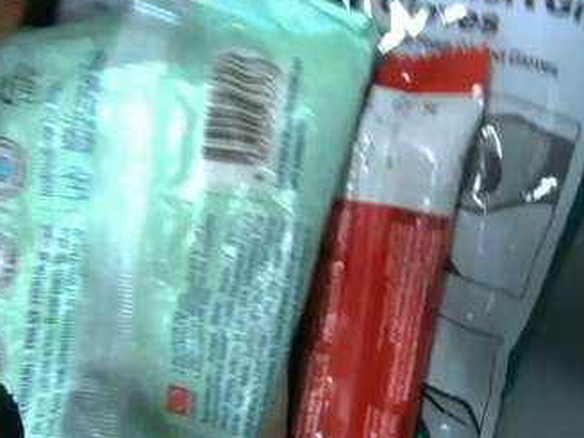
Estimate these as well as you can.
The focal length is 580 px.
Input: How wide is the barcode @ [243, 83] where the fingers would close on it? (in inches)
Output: 0.5 inches
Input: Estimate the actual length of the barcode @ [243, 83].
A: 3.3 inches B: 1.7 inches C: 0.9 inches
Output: C
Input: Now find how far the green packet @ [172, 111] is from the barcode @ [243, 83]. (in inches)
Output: 0.6 inches
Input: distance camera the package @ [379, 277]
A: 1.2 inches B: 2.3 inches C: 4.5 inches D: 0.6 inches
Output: C
